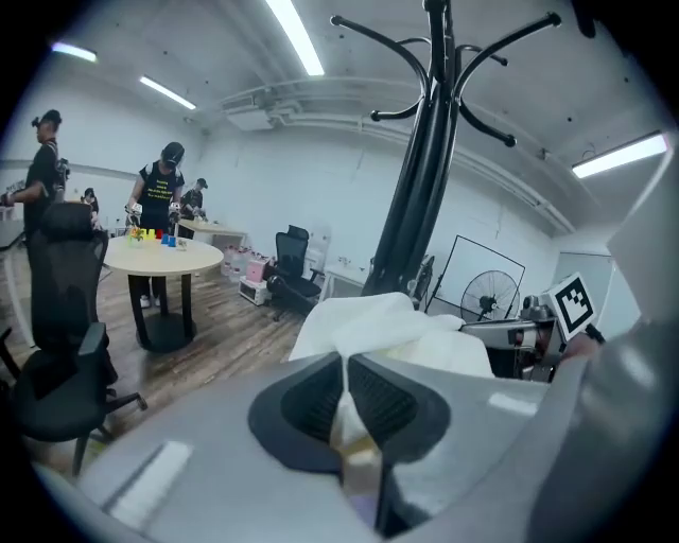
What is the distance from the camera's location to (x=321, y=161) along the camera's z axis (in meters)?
2.24

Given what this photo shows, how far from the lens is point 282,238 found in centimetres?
187.3

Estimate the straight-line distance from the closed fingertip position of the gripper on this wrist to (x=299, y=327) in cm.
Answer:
183.1

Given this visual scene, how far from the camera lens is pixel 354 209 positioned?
7.384 feet

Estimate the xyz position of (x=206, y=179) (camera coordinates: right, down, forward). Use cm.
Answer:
(-308.1, -219.3, 270.6)

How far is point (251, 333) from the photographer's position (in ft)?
4.59

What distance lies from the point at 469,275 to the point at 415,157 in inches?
89.84

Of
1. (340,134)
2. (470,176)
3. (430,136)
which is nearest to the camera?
(430,136)

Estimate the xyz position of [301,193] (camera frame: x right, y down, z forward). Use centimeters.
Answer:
(-61.8, -131.0, 236.8)

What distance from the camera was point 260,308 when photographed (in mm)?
1871

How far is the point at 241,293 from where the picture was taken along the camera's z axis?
1.95 meters

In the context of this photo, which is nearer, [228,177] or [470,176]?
[470,176]

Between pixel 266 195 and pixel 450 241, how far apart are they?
305.5 centimetres

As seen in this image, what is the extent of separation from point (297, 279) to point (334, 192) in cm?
141.9

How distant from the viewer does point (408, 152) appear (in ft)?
0.49

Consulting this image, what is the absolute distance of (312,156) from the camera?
2249 millimetres

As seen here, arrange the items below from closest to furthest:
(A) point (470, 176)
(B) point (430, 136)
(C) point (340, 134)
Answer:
(B) point (430, 136)
(A) point (470, 176)
(C) point (340, 134)

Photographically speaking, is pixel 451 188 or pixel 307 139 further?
pixel 307 139

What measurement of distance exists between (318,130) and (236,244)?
2497 millimetres

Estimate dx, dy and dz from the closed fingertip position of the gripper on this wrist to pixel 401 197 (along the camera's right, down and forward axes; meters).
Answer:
(0.059, -0.137, 0.048)

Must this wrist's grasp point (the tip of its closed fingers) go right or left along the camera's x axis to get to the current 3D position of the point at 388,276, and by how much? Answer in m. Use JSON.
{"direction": "right", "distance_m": 0.046}

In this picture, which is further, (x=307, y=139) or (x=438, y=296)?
(x=307, y=139)

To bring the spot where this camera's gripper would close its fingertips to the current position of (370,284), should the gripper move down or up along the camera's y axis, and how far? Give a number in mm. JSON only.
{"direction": "up", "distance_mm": 42}

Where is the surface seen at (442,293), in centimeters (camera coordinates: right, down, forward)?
(134.9, 24.4, 188.0)

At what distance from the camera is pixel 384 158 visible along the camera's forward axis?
2.06 meters

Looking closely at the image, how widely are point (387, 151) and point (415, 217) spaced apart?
8.856 feet

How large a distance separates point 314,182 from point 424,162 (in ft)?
8.50
